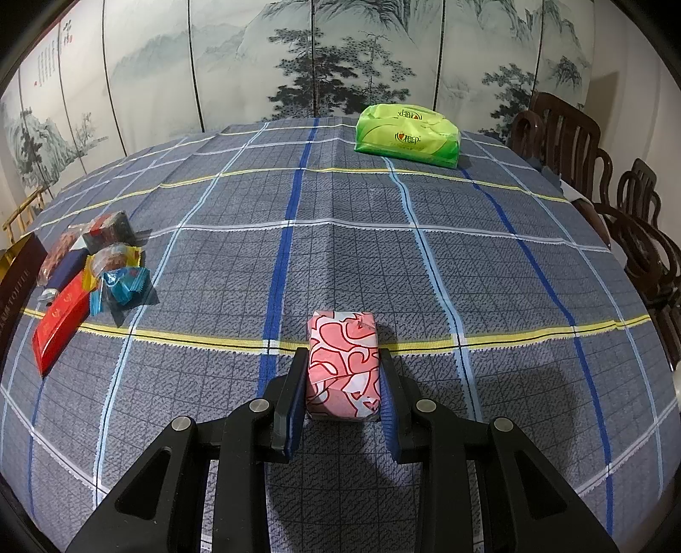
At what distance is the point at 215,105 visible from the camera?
0.79 m

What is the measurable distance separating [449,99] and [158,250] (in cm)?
115.6

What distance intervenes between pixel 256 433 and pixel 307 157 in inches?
12.47

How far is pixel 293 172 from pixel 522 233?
0.25 meters

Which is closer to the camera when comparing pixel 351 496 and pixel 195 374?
pixel 351 496

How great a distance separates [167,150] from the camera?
40.9 cm

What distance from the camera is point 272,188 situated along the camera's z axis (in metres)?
0.24

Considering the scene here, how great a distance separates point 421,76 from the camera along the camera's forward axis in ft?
2.45

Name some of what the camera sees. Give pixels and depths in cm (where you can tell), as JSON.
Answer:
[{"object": "painted folding screen", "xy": [298, 55]}, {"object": "red packet", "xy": [58, 326]}, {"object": "green tissue pack", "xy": [409, 134], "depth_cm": 27.3}]

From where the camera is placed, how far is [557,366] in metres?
0.12

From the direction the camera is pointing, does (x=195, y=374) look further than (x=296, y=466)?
Yes

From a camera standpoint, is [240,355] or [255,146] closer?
[240,355]

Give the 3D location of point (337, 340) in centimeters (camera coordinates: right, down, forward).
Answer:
(-0.2, 2.3, 11.2)

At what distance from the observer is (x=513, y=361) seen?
124 millimetres

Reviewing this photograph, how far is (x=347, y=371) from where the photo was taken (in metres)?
0.10

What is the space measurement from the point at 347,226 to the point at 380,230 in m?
0.03

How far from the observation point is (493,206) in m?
0.24

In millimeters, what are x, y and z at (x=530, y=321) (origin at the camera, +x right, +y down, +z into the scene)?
(126, 23, 141)
